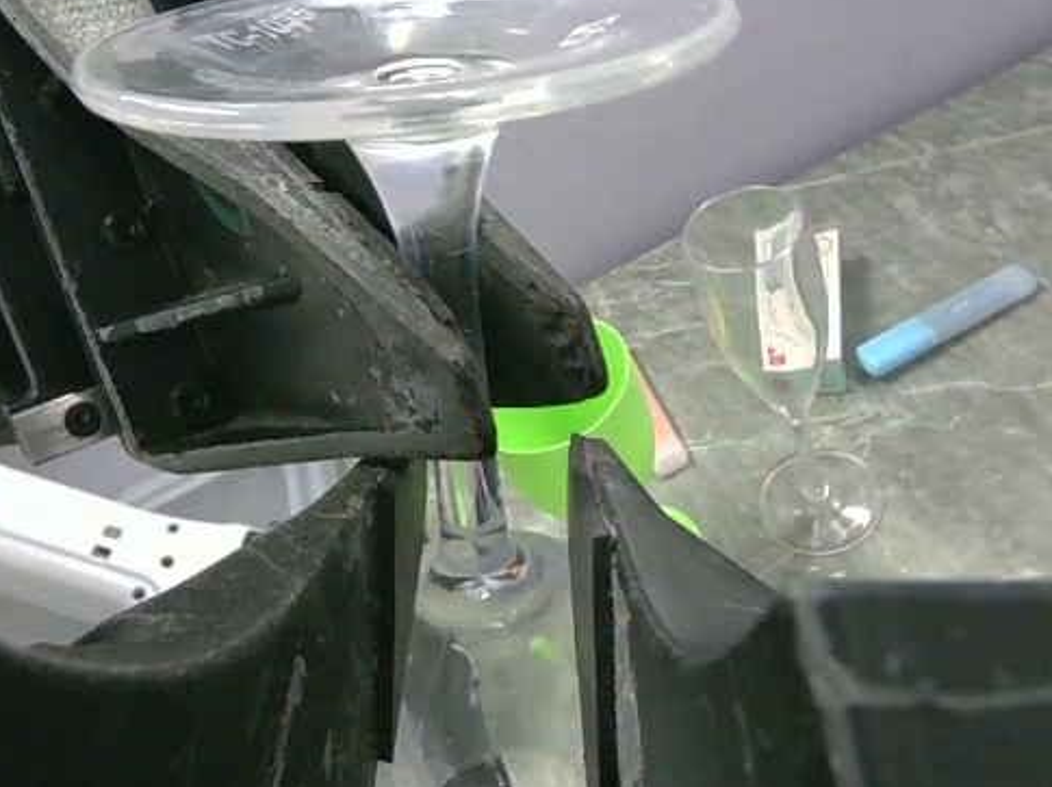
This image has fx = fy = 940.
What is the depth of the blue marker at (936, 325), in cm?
60.1
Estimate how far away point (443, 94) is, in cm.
9.0
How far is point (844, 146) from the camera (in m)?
0.753
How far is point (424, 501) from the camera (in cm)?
13.8
